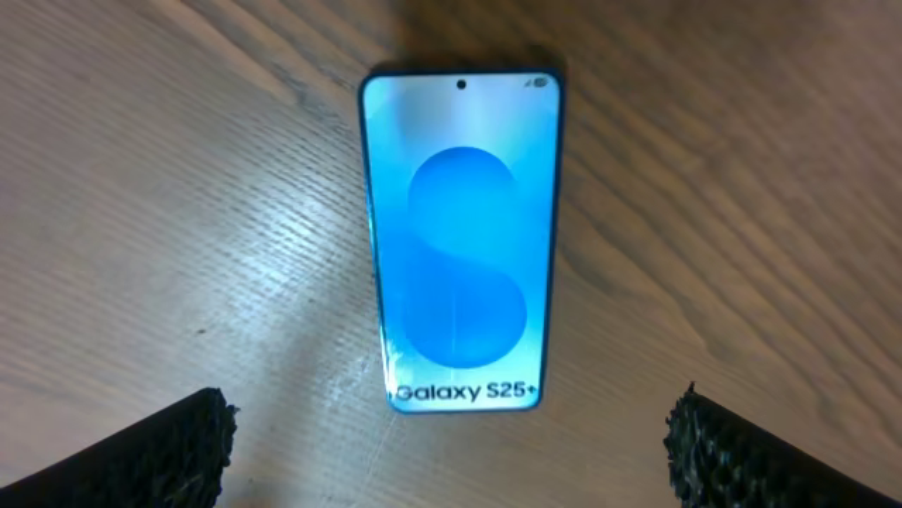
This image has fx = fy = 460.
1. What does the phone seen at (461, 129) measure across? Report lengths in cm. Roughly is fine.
7
